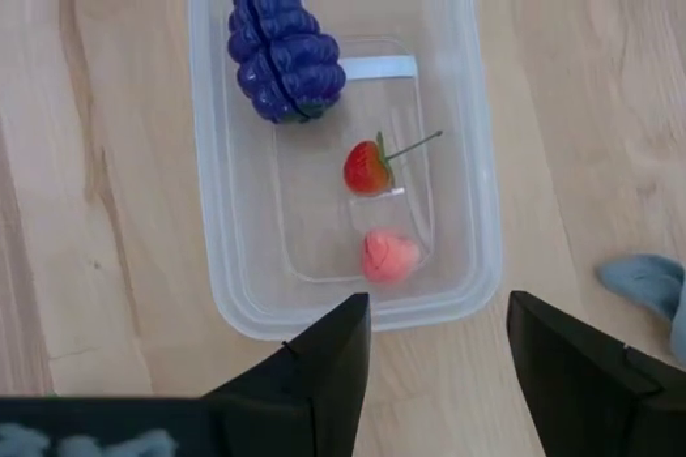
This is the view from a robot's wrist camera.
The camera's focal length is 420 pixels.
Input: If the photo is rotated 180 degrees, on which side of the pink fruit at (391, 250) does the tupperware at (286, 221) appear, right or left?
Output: right
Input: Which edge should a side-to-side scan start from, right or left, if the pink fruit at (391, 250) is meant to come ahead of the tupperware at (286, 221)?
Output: right
